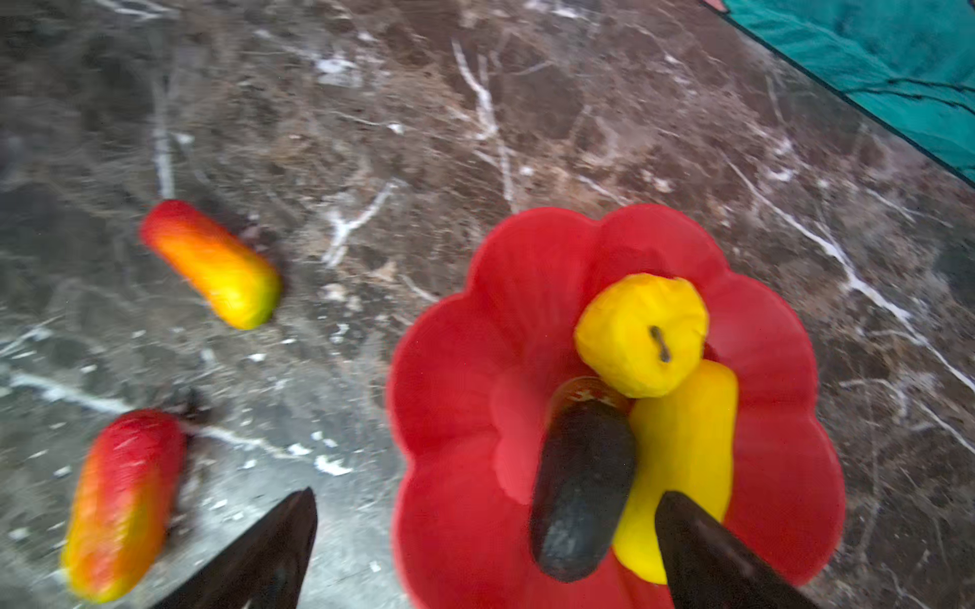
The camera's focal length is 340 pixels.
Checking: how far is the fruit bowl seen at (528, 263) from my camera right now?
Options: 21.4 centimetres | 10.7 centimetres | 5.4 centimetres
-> 21.4 centimetres
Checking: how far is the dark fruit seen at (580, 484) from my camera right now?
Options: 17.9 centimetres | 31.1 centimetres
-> 17.9 centimetres
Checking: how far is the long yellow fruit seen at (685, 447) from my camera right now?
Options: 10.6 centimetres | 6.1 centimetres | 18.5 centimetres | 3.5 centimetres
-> 18.5 centimetres
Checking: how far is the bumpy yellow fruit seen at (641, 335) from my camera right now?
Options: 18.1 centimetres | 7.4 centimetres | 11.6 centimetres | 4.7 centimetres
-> 18.1 centimetres
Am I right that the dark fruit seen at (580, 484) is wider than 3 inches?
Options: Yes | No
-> No
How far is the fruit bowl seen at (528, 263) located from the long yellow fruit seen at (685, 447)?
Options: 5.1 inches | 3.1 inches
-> 5.1 inches
